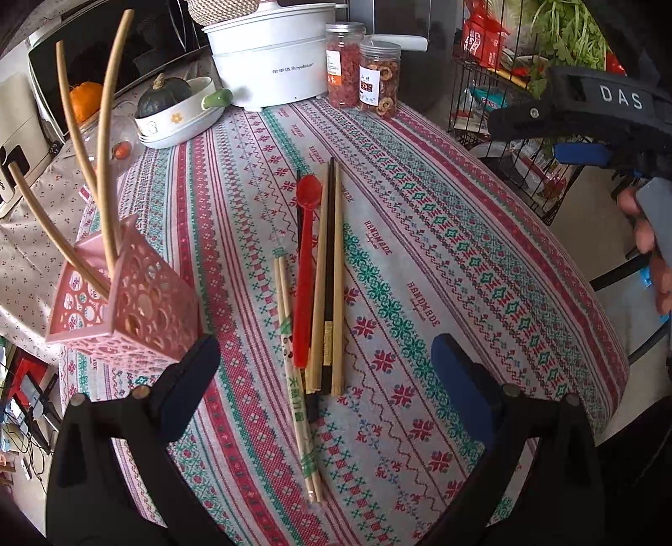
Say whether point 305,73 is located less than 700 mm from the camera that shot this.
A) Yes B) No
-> A
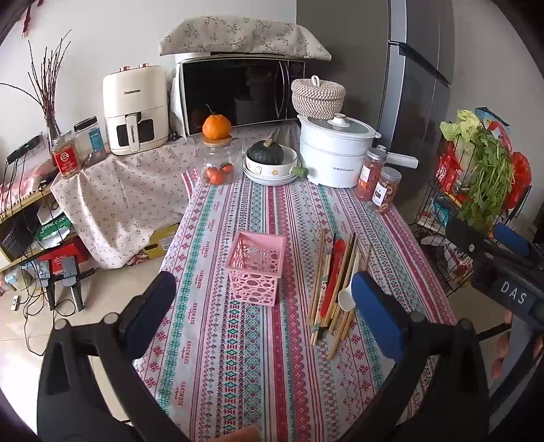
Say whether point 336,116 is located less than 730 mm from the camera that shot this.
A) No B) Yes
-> B
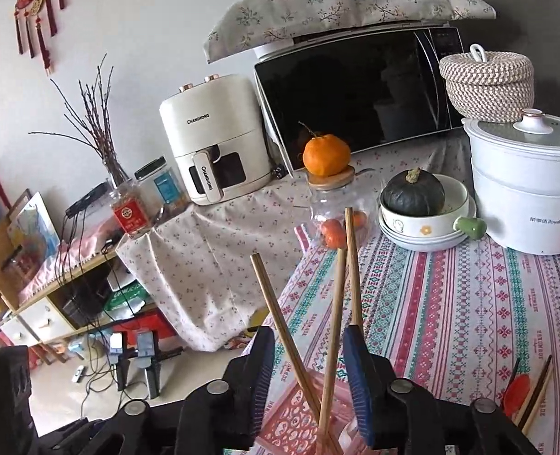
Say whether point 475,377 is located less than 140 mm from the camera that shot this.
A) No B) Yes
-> A
